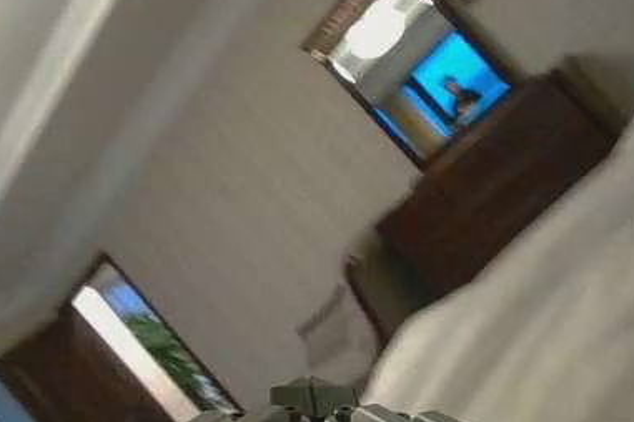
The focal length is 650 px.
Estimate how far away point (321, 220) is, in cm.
398.8
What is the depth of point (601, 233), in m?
0.566
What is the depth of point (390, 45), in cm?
340.2
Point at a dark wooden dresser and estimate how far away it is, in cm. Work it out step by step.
Pixel: (508, 166)
Opposite edges: (404, 262), (583, 98)
Size in pixels = √((583 - 404)² + (262 - 98)²) = 243 px
Real size ≈ 111.9 cm
Depth = focal length · real size / size in pixels = 650 · 111.9 / 243 = 299.3 cm
